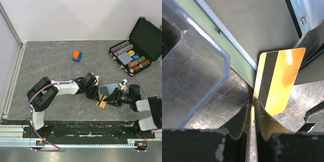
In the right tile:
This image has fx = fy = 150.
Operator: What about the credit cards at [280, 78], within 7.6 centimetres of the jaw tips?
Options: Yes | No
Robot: Yes
